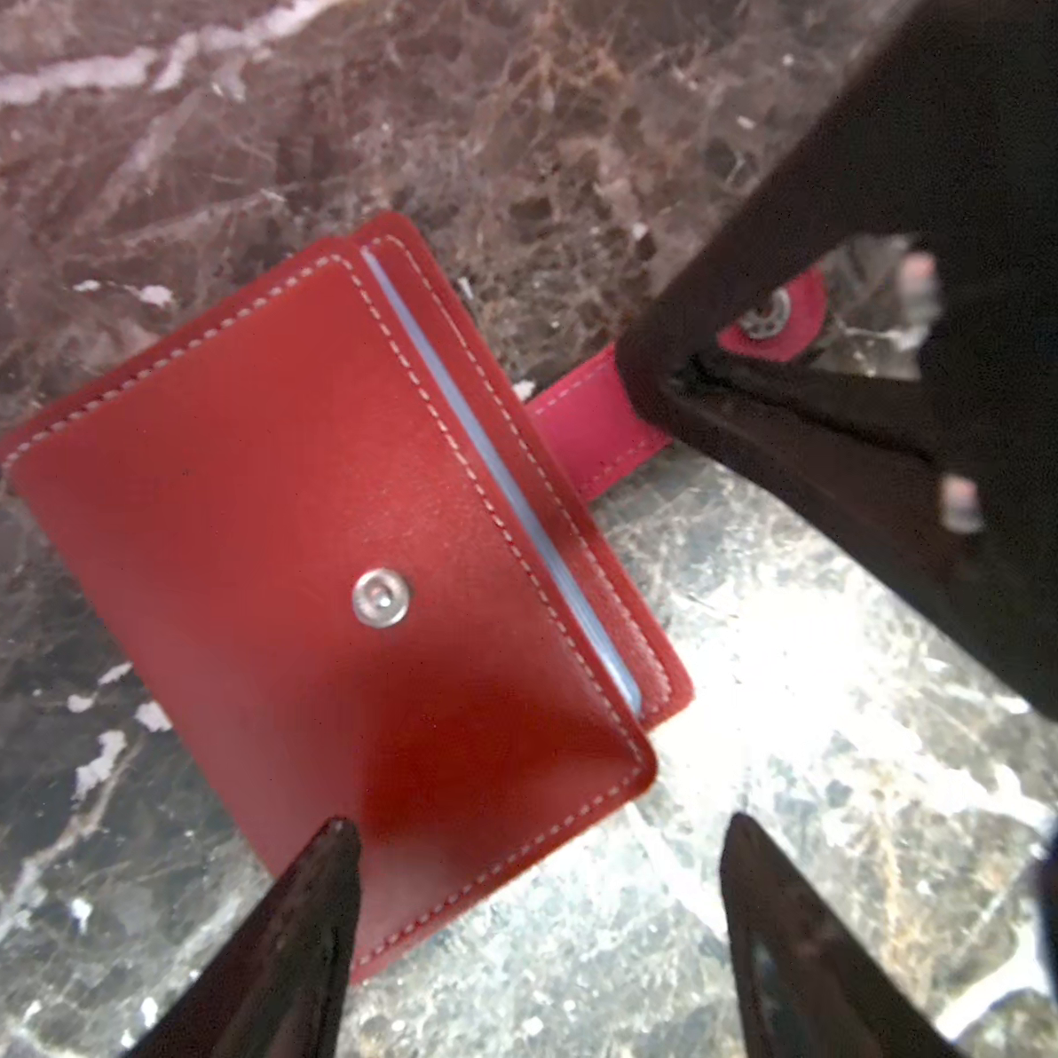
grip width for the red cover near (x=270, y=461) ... 8 centimetres.
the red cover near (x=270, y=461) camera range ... 10 centimetres.
